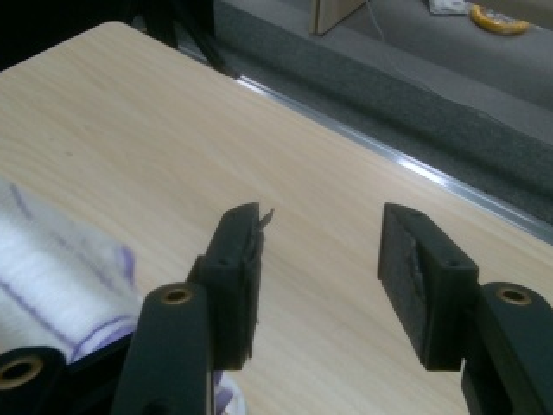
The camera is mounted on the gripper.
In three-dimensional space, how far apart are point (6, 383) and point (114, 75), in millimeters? 509 millimeters.
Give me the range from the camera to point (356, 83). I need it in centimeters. 149.3 centimeters.
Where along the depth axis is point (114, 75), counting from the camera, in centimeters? 49.0 centimeters.
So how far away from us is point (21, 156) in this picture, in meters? 0.406 meters.
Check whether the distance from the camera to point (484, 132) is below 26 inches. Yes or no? No.
